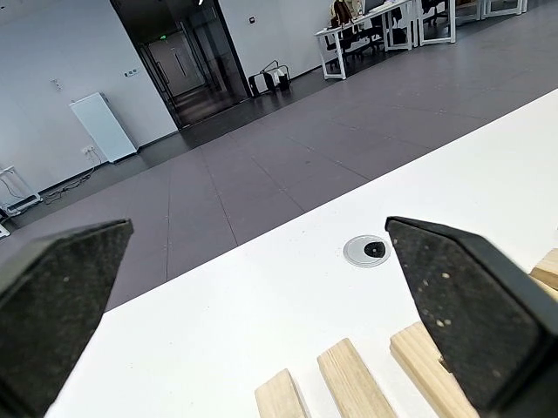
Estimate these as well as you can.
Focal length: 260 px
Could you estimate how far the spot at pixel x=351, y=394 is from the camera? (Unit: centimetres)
22.1 cm
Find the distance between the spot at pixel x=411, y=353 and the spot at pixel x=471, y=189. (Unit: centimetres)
30.0 cm
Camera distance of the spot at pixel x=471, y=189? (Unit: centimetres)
40.4 cm
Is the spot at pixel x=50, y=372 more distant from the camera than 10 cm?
no
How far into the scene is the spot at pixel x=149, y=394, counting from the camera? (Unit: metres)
0.307 m
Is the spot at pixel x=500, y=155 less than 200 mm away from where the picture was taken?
no
